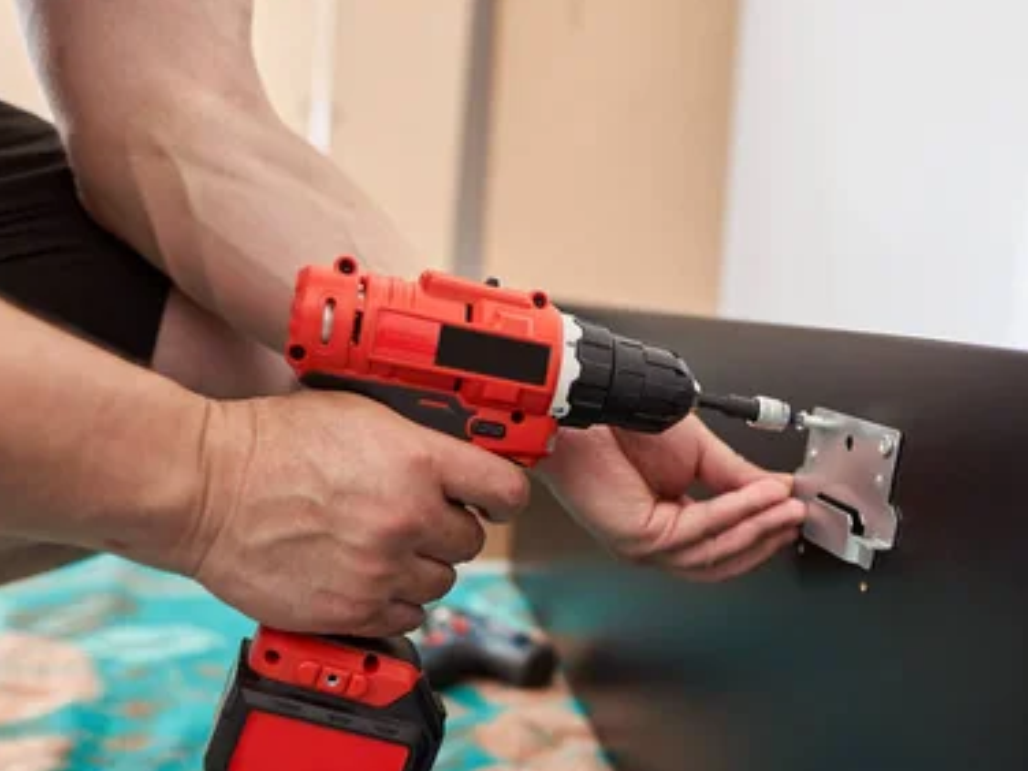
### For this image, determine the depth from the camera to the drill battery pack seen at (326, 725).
Close to 50.6cm.

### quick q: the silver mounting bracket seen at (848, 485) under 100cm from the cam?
yes

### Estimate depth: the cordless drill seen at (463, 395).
It's roughly 47.1cm from the lens.

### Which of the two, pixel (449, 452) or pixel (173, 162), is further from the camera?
Pixel (173, 162) is the farther one.

